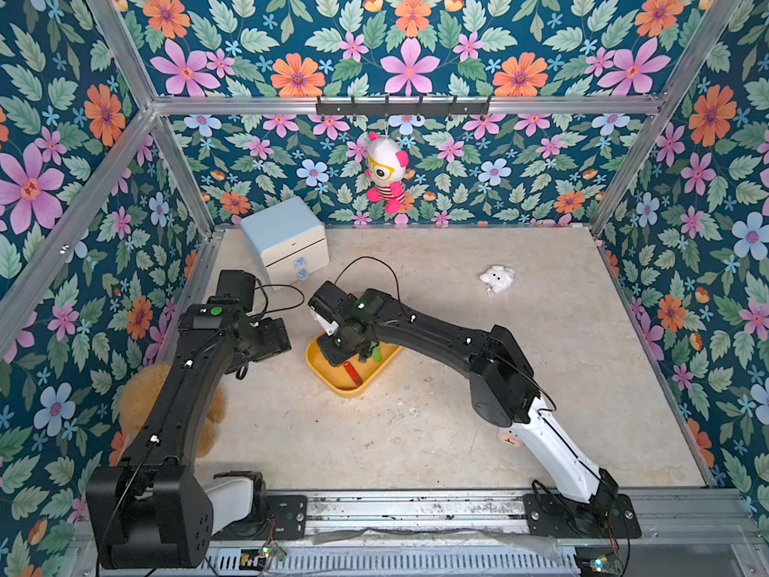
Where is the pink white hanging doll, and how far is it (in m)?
(387, 162), 0.981 m
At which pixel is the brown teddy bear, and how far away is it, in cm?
(141, 389), 70.1 cm
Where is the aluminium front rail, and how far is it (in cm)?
(350, 534), 73.1 cm
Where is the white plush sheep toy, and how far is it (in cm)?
(498, 279), 106.3 cm
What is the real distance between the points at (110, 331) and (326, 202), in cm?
62.7
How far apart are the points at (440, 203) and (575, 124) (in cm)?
40.1
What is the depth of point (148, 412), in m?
0.697
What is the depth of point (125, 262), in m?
0.904
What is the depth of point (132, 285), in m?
0.927
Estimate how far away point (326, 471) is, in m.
0.811
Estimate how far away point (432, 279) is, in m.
1.109
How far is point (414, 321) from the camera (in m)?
0.639
